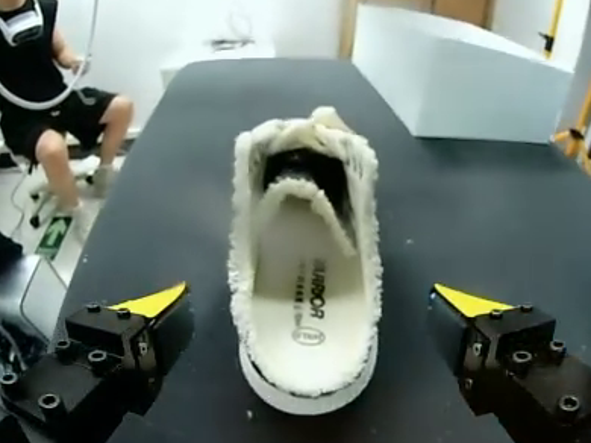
**Question:** Judging by the image, how wide do you think the shoe at (305, 260) is? Give it in cm. Number only.
**Answer:** 8.1

**Question:** How far back from the lens is the shoe at (305, 260)? Give it in cm. Number only.
**Answer:** 20.5

